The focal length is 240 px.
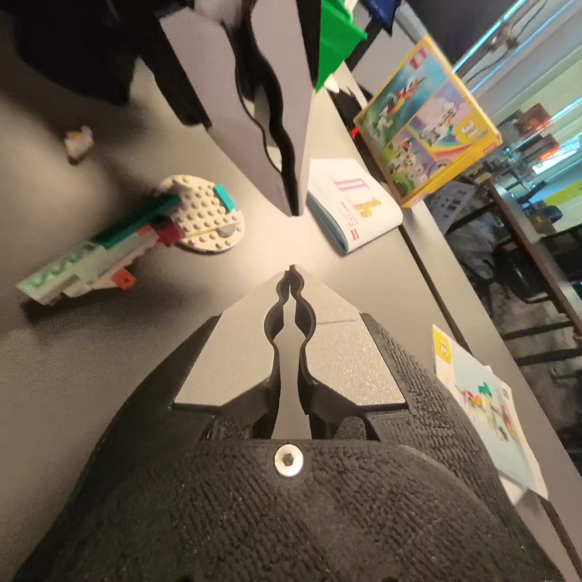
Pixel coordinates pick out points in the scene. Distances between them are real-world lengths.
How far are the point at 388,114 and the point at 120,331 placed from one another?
1.610 ft

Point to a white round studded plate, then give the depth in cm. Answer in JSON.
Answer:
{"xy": [204, 214], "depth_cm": 17.2}

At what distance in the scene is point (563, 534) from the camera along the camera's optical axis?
0.27m

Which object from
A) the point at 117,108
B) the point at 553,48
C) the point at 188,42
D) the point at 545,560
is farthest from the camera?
the point at 553,48

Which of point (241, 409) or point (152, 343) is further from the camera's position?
point (152, 343)

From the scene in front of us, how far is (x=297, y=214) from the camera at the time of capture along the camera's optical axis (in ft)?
0.51

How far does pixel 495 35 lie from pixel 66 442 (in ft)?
2.67

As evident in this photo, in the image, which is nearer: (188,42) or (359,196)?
(188,42)

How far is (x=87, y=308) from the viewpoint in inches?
4.66

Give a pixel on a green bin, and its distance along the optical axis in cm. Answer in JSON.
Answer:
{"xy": [337, 41], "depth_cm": 28.5}

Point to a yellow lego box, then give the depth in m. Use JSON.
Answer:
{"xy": [428, 126], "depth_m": 0.366}

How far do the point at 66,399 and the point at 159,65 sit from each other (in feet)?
0.49

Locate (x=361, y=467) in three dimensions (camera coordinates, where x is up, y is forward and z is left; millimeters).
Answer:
(-35, 49, -14)

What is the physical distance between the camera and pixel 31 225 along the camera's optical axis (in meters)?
0.12

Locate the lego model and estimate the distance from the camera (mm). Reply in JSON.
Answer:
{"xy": [94, 252], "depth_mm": 111}

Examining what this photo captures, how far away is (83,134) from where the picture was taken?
14.5 cm

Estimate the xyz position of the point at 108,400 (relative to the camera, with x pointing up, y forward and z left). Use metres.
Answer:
(-0.049, 0.108, 0.081)

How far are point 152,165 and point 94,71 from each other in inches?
3.15

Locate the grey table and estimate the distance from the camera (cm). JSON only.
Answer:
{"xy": [94, 362], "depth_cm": 11.1}

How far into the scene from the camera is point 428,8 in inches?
51.94

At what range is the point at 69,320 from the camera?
113 millimetres

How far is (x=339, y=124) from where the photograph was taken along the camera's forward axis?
1.360 ft

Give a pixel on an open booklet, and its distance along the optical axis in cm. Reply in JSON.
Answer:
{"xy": [352, 204], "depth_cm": 29.1}
